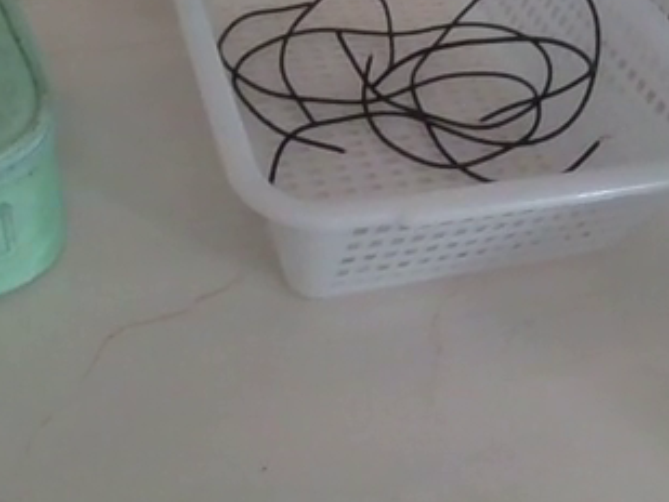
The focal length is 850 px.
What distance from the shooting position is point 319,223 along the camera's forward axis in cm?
33.3

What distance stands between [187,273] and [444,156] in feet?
0.56

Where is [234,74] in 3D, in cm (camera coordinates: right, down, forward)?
(-6.2, -11.1, 53.3)

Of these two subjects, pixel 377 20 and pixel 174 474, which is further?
pixel 377 20

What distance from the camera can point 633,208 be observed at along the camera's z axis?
420 millimetres

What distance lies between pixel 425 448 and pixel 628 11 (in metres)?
0.27

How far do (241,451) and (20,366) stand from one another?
0.11 metres

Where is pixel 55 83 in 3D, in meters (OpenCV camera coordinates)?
(-0.171, -0.103, 0.523)

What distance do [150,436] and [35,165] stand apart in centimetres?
12.8

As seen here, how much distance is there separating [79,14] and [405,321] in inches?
12.47

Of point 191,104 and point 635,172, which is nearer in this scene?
point 635,172

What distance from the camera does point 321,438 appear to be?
38.8 cm

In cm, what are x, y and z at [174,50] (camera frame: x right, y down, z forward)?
(-10.5, -13.2, 55.6)

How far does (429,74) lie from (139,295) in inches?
9.82

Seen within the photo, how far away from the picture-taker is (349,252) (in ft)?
1.25

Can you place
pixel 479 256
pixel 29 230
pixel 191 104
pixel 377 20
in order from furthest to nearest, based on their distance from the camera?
pixel 377 20
pixel 191 104
pixel 479 256
pixel 29 230

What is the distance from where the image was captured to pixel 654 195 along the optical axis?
406 mm

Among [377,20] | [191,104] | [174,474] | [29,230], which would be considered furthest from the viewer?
[377,20]

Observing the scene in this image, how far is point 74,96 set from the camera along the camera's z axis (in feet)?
1.70

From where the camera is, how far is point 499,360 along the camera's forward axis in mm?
425

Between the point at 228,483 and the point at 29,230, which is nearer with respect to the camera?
the point at 228,483

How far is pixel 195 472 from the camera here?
0.37 metres

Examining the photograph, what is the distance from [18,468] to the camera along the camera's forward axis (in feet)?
1.20
